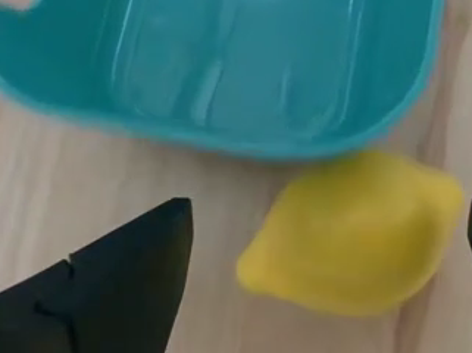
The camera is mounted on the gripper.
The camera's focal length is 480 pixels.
Q: Sweeping your gaze up the frame from its lower edge, which would you notice first, the teal tupperware or the yellow lemon?
A: the yellow lemon
Q: If the yellow lemon is tapped gently on its left side as the camera sees it, so it shifts a bit, are the teal tupperware and the yellow lemon further apart or closer together afterwards?
A: further apart
Q: In the camera image, does the teal tupperware fail to be on the gripper's right?
A: yes
